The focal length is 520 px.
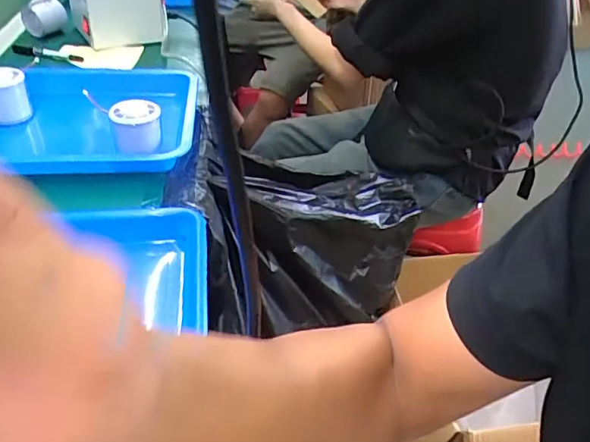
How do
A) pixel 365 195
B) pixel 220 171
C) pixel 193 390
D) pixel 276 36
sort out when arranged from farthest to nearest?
pixel 276 36
pixel 365 195
pixel 220 171
pixel 193 390

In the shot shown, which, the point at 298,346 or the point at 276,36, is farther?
the point at 276,36

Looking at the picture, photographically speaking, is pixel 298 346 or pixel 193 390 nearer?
pixel 193 390

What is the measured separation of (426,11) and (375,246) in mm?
378

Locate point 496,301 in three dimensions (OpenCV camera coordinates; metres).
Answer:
(0.103, 0.041, 0.265)

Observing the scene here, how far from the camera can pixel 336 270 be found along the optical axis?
76.4cm

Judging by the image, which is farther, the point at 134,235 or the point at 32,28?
the point at 32,28

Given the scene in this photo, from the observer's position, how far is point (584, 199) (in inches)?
9.77

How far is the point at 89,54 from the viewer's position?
36.87 inches

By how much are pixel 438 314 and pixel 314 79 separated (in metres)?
1.47

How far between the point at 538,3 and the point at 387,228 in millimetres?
452

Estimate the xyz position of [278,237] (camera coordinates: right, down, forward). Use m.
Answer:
(-0.021, 0.021, 0.662)

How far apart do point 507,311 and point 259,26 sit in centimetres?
160.9

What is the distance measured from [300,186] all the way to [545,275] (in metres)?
0.49

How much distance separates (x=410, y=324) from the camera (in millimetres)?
297

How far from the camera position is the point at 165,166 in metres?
0.58

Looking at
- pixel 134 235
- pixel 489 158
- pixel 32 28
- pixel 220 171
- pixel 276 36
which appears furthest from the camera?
pixel 276 36

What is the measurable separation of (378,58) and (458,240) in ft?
1.35

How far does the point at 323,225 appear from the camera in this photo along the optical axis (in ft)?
2.24

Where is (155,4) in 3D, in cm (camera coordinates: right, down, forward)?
(-26.4, -41.1, 98.0)

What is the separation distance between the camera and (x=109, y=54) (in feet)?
3.07

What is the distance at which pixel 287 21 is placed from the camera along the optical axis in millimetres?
1063

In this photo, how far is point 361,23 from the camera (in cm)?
80.2
